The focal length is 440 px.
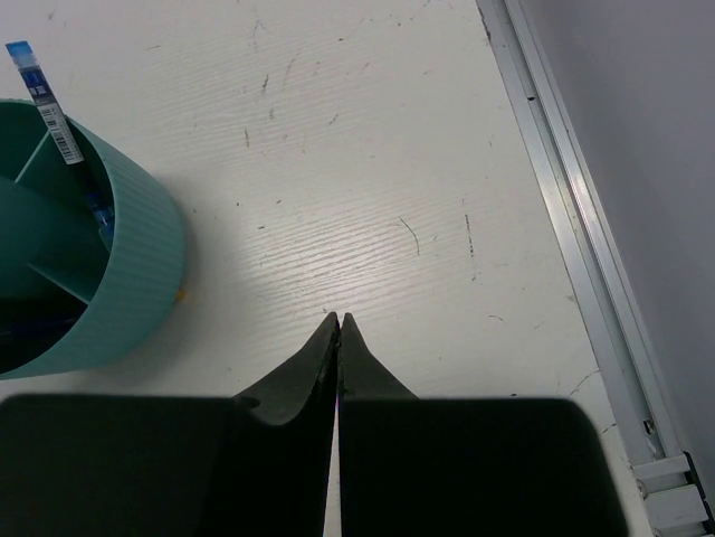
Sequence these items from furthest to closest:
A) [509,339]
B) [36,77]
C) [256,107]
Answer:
[256,107] → [509,339] → [36,77]

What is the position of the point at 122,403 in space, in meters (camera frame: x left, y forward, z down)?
(0.018, 0.034, 0.010)

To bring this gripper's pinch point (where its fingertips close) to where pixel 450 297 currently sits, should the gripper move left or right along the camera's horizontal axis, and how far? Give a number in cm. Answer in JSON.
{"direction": "right", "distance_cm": 6.7}

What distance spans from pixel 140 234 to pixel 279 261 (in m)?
0.09

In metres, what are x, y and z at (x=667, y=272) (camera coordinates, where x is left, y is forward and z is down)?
(-0.193, 0.269, -0.002)

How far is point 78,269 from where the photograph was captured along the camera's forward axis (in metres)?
0.25

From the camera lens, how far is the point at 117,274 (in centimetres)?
21.8

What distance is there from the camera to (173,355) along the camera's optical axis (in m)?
0.30

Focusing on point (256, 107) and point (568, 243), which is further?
point (256, 107)

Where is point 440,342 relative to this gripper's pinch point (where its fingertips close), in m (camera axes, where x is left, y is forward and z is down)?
(-0.060, 0.134, 0.027)

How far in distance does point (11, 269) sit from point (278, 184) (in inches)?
6.40

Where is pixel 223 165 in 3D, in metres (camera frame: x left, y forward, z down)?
(0.097, 0.317, -0.080)

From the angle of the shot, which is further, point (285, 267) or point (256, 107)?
point (256, 107)

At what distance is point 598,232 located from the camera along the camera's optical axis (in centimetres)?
30.2

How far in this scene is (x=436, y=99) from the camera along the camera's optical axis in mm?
309

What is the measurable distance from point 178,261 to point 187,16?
0.20 meters

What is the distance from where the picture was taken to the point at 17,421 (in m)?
0.03

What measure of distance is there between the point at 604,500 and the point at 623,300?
31.1 centimetres

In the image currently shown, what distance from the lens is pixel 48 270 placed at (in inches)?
8.72

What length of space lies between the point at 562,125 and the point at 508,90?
0.05 m

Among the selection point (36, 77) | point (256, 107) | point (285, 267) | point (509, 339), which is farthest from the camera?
point (256, 107)

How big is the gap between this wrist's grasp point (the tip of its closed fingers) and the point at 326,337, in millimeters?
27

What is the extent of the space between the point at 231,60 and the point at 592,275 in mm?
304

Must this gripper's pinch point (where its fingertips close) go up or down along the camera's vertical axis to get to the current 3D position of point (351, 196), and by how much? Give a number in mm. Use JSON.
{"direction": "up", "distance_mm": 71}

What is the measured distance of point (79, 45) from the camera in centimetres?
34.4

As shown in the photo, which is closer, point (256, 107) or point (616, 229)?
point (616, 229)

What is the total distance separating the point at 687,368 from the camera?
271 millimetres
